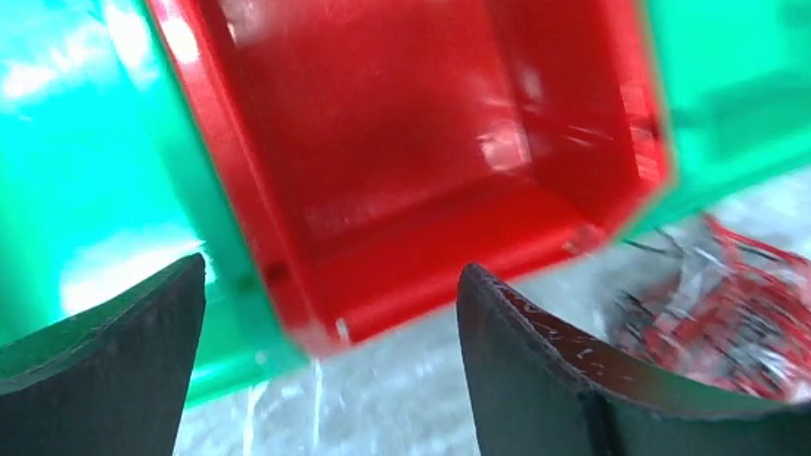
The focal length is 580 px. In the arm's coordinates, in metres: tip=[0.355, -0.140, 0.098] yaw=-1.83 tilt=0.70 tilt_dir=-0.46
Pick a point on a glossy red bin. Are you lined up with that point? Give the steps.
Glossy red bin: pixel (403, 28)
Where the gripper would land if it went straight down: (304, 206)
Offset right in the image ~ 0.038 m
Offset up in the image ~ 0.069 m
Image right, in the arm's axes = (cos(yaw), sin(yaw)) = (cos(-1.83), sin(-1.83)) = (-0.256, -0.967)
Image up, in the arm's axes = (-sin(yaw), cos(yaw)) = (0.967, -0.256)
Move = offset right * image right + offset up * image up = 0.038 * (-0.256, -0.967) + 0.069 * (0.967, -0.256) = (0.057, -0.054) m
Target = tip + move = (0.355, -0.140) + (0.057, -0.054) = (0.412, -0.194) m
Length of the move = sqrt(0.057**2 + (-0.054)**2) = 0.079 m
Lined up (within 0.02 m)? 0.079 >= 0.02, so no
